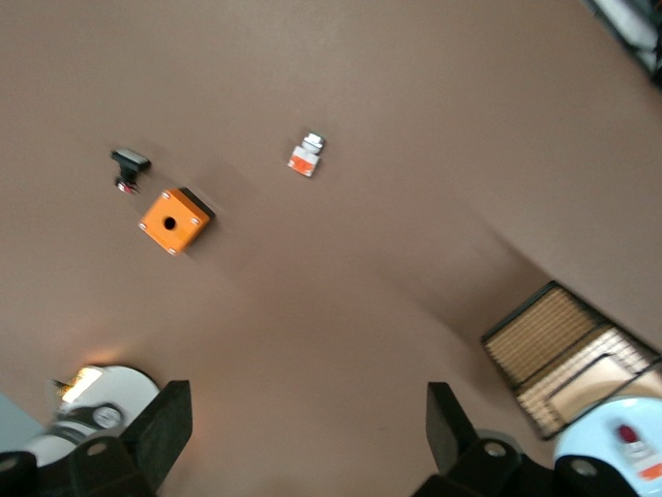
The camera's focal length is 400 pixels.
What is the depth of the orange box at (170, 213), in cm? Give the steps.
Real size ≈ 7.7 cm
Edge pixels: (156, 201), (195, 236)
Size in the image = √((195 − 156)² + (236 − 201)²) = 52 px
Depth = focal length × real size / size in the image = 400 × 7.7 / 52 = 59.2 cm
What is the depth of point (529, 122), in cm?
59.7
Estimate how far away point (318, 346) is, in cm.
71.7
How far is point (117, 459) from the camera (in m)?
0.100
